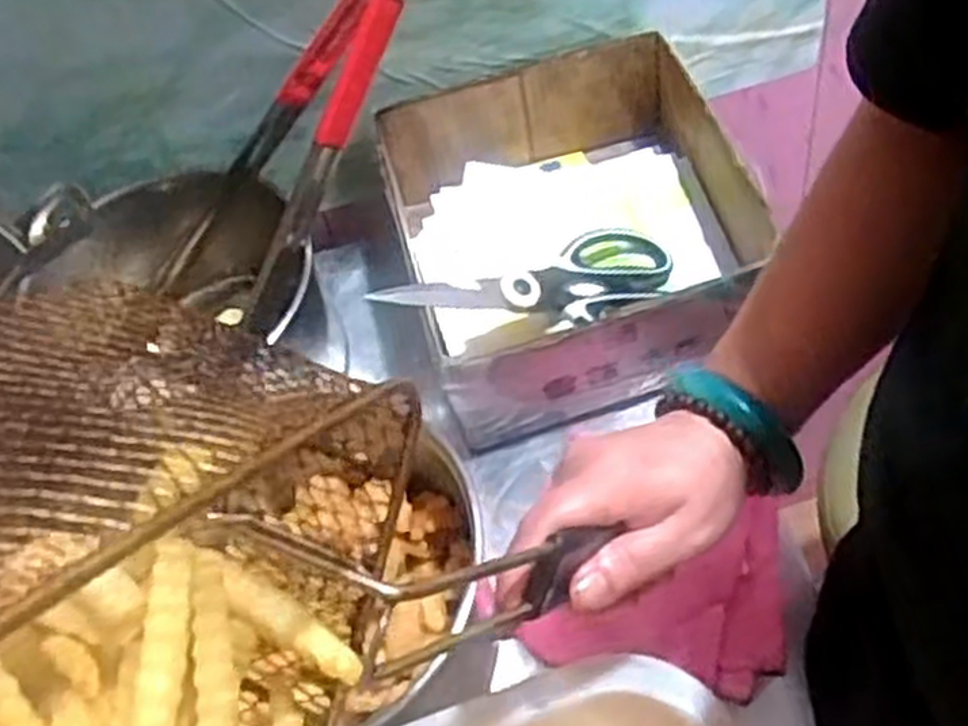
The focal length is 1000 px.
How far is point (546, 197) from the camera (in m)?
0.60
